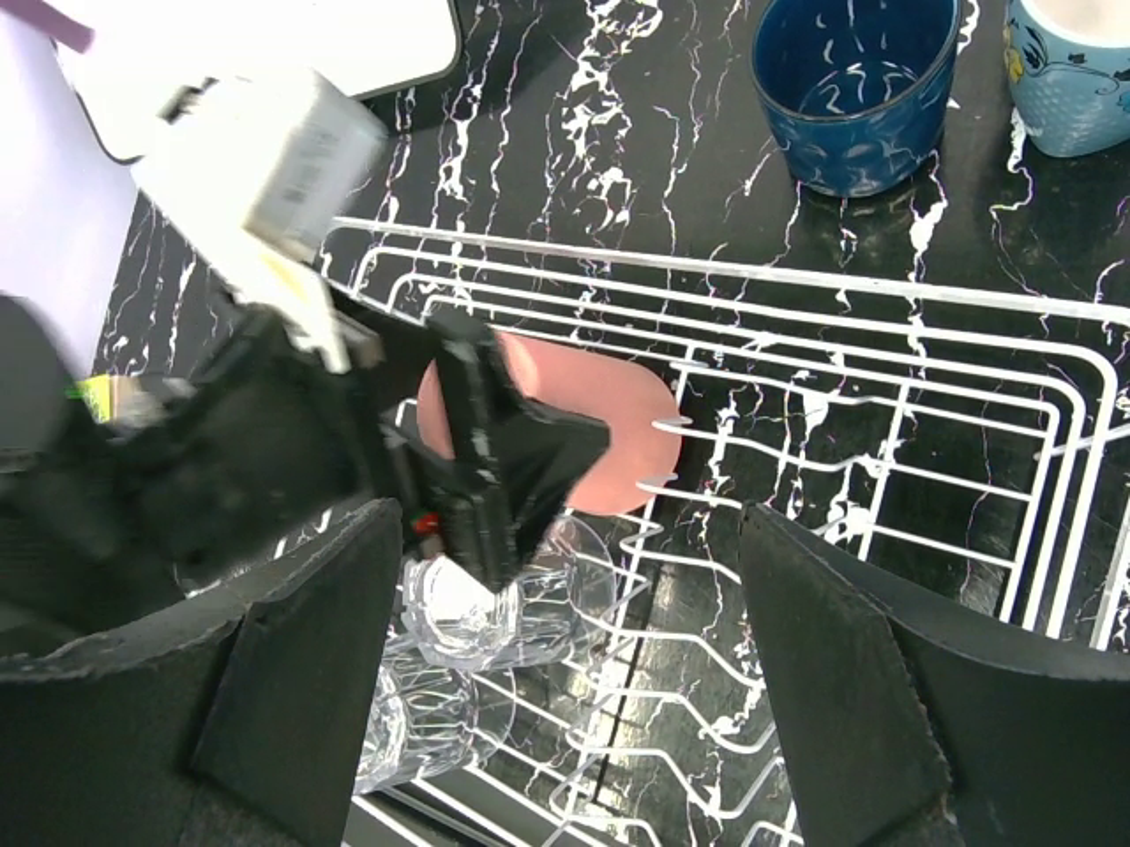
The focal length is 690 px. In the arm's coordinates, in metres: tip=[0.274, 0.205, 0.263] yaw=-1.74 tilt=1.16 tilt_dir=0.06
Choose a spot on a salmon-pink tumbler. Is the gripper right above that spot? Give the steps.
Salmon-pink tumbler: at (597, 387)
Where the gripper would land: (784, 562)
Gap right in the image ≈ -0.061 m
Gap up in the image ≈ 0.078 m
Image right, in the arm's axes = (cos(yaw), sin(yaw)) = (cos(-1.74), sin(-1.74)) = (-0.168, -0.986)
Image up, in the arm's axes = (-sin(yaw), cos(yaw)) = (0.986, -0.168)
Move = gap right * image right + gap up * image up = -0.061 * (-0.168, -0.986) + 0.078 * (0.986, -0.168) = (0.087, 0.047) m
Goal = tip + move = (0.274, 0.205) + (0.087, 0.047) = (0.361, 0.252) m
Length of the move = sqrt(0.087^2 + 0.047^2) = 0.099 m
Lined up (within 0.02 m)? 0.099 >= 0.02, so no
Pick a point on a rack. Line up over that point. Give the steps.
Rack: at (936, 427)
Where the gripper would land: (784, 562)
Gap right in the image ≈ 0.079 m
Gap up in the image ≈ 0.062 m
Image right, in the arm's axes = (cos(yaw), sin(yaw)) = (cos(-1.74), sin(-1.74)) = (-0.168, -0.986)
Image up, in the arm's axes = (-sin(yaw), cos(yaw)) = (0.986, -0.168)
Move = gap right * image right + gap up * image up = 0.079 * (-0.168, -0.986) + 0.062 * (0.986, -0.168) = (0.048, -0.088) m
Goal = tip + move = (0.274, 0.205) + (0.048, -0.088) = (0.322, 0.117) m
Length of the move = sqrt(0.048^2 + (-0.088)^2) = 0.100 m
Lined up before moving (within 0.02 m)? 0.100 >= 0.02, so no
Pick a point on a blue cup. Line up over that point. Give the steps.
Blue cup: at (853, 74)
Where the gripper would land: (784, 562)
Gap right in the image ≈ 0.062 m
Gap up in the image ≈ 0.253 m
Image right, in the arm's axes = (cos(yaw), sin(yaw)) = (cos(-1.74), sin(-1.74)) = (-0.168, -0.986)
Image up, in the arm's axes = (-sin(yaw), cos(yaw)) = (0.986, -0.168)
Move = gap right * image right + gap up * image up = 0.062 * (-0.168, -0.986) + 0.253 * (0.986, -0.168) = (0.239, -0.104) m
Goal = tip + move = (0.274, 0.205) + (0.239, -0.104) = (0.513, 0.101) m
Length of the move = sqrt(0.239^2 + (-0.104)^2) = 0.261 m
Lined up before moving (within 0.02 m)? 0.261 >= 0.02, so no
